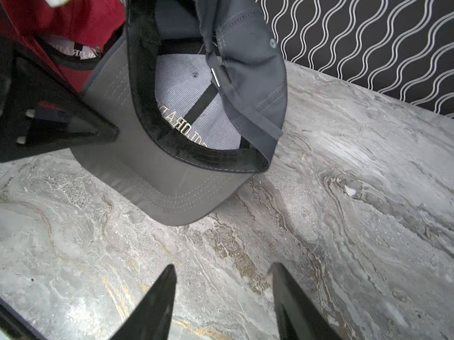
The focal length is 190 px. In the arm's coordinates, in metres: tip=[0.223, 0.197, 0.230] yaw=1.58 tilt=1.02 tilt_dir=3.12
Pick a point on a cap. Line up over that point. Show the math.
Cap: pixel (191, 96)
Going straight down, the gripper lands at: (218, 286)
Gap right in the picture ≈ -0.043 m
Gap up in the picture ≈ 0.197 m
Picture right, in the arm's axes = (cos(yaw), sin(yaw)) = (cos(1.58), sin(1.58)) = (-0.009, 1.000)
Picture up, in the arm's axes = (-sin(yaw), cos(yaw)) = (-1.000, -0.009)
Move = gap right × picture right + gap up × picture up = -0.043 × (-0.009, 1.000) + 0.197 × (-1.000, -0.009) = (-0.197, -0.045) m
Target = tip + move = (0.223, 0.197) + (-0.197, -0.045) = (0.026, 0.152) m
Distance to move = √((-0.197)² + (-0.045)²) = 0.202 m
Lined up to begin with (within 0.02 m)? 0.202 ≥ 0.02, so no
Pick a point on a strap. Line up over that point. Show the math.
Strap: pixel (208, 95)
Going straight down, the gripper lands at: (218, 286)
Gap right in the picture ≈ -0.021 m
Gap up in the picture ≈ 0.199 m
Picture right, in the arm's axes = (cos(yaw), sin(yaw)) = (cos(1.58), sin(1.58)) = (-0.009, 1.000)
Picture up, in the arm's axes = (-sin(yaw), cos(yaw)) = (-1.000, -0.009)
Move = gap right × picture right + gap up × picture up = -0.021 × (-0.009, 1.000) + 0.199 × (-1.000, -0.009) = (-0.199, -0.023) m
Target = tip + move = (0.223, 0.197) + (-0.199, -0.023) = (0.024, 0.174) m
Distance to move = √((-0.199)² + (-0.023)²) = 0.200 m
Lined up to begin with (within 0.02 m)? 0.200 ≥ 0.02, so no
